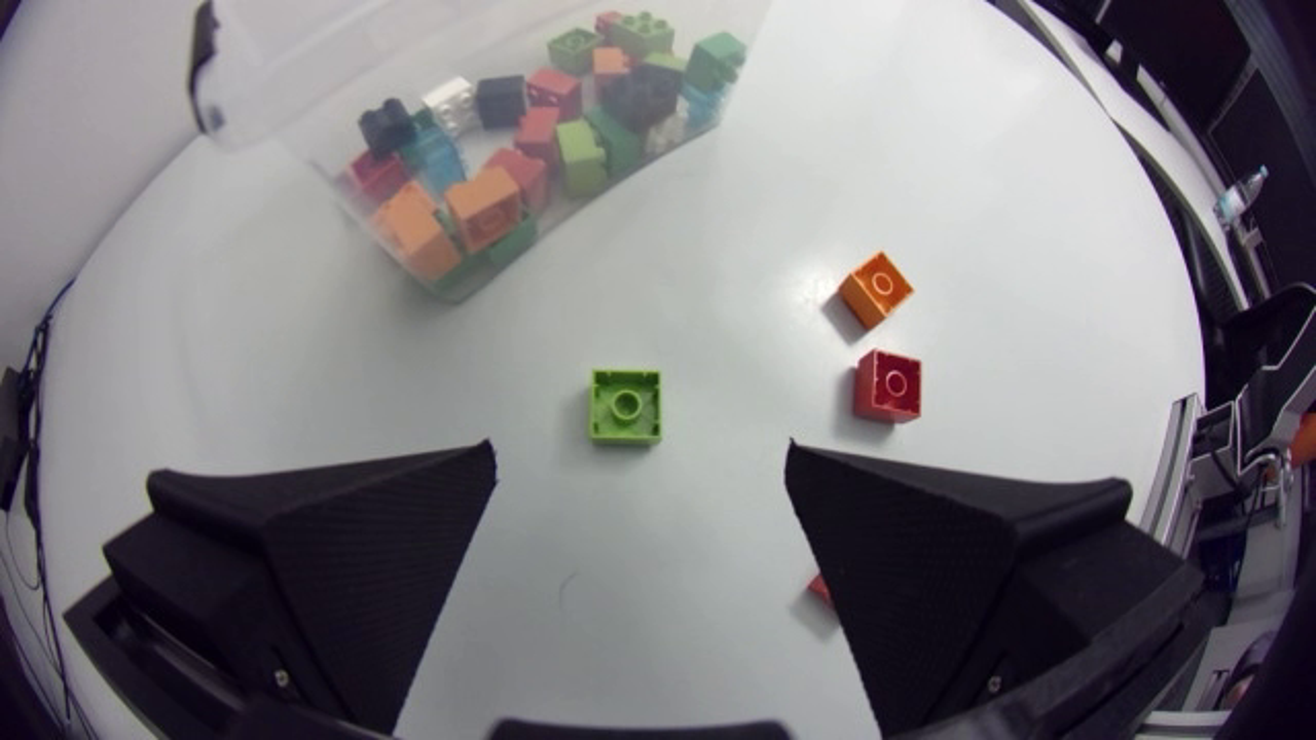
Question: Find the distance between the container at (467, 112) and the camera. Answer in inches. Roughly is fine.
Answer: Somewhere near 6 inches.

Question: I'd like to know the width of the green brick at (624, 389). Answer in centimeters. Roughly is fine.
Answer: Maybe 3 centimeters.

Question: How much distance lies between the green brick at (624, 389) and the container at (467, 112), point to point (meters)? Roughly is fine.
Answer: Approximately 0.14 meters.

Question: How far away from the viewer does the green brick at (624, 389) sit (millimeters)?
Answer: Roughly 218 millimeters.

